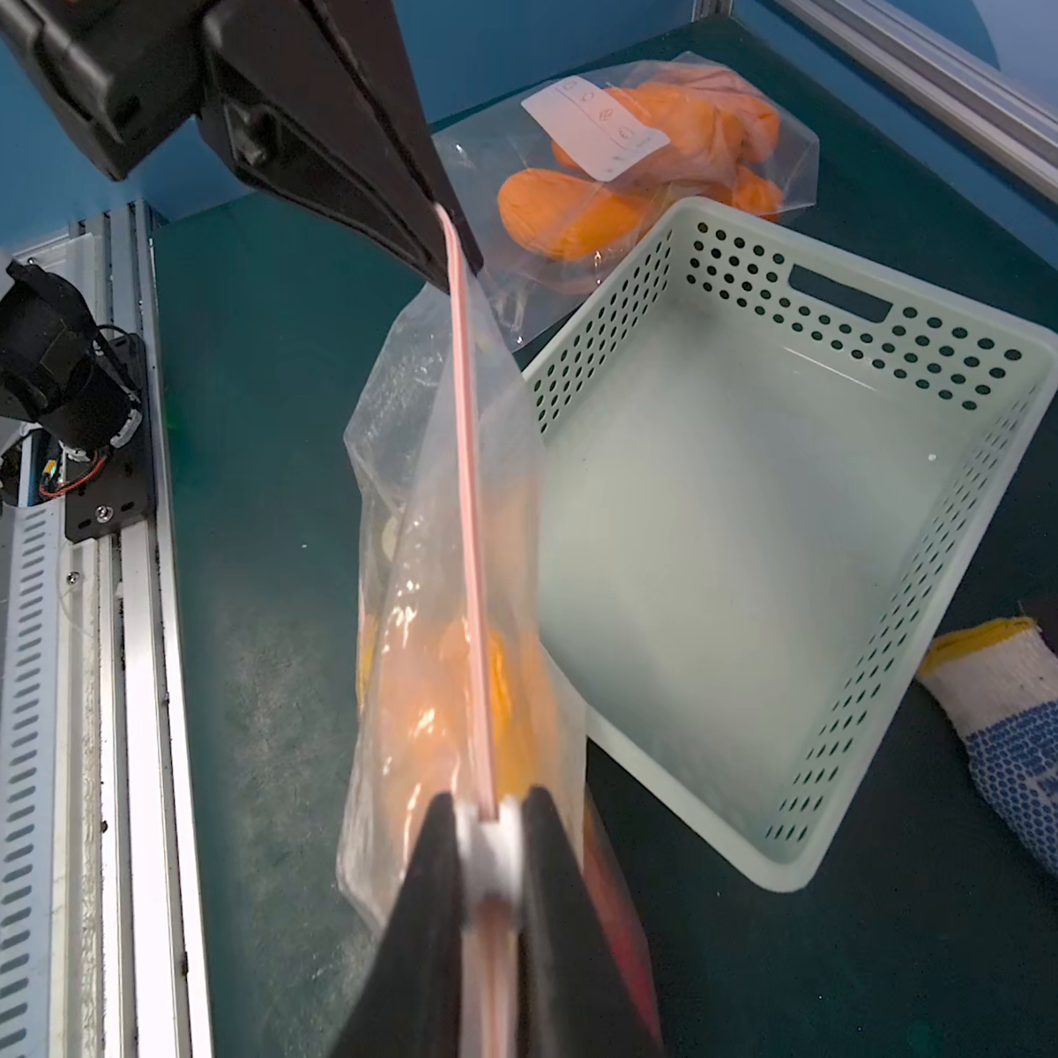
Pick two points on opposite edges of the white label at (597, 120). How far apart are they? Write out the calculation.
Physical size ≈ 6.1 cm
Endpoints: (566, 152), (617, 101)
Apparent size = √((617 - 566)² + (152 - 101)²) = 72 px
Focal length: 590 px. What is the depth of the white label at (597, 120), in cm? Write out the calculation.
Depth = focal length × physical size / apparent size = 590 × 6.1 / 72 = 50.0 cm
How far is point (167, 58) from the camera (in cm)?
12.9
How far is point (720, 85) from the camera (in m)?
0.503
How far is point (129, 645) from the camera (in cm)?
43.3
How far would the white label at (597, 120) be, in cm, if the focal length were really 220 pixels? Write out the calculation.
Depth = focal length × physical size / apparent size = 220 × 6.1 / 72 = 18.6 cm
